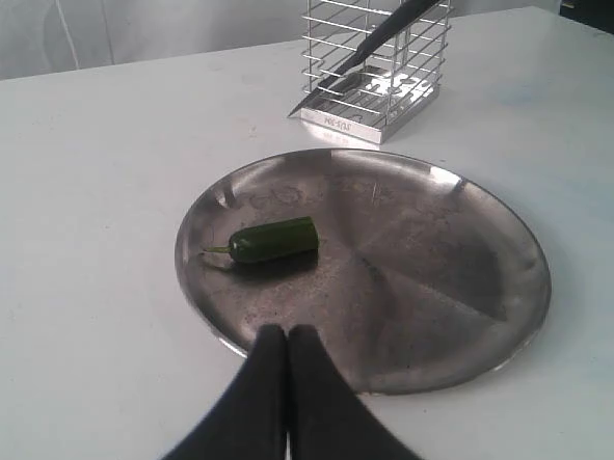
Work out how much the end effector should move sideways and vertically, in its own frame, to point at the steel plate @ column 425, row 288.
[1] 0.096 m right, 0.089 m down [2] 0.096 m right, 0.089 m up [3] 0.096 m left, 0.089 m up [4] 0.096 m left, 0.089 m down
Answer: 1
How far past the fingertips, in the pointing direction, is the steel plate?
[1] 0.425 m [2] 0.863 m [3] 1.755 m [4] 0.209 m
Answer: 4
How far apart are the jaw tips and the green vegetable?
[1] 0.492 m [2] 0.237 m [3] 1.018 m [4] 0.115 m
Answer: 2
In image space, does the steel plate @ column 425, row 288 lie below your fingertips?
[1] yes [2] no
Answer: 2
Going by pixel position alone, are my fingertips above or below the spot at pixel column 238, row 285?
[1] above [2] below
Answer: 2
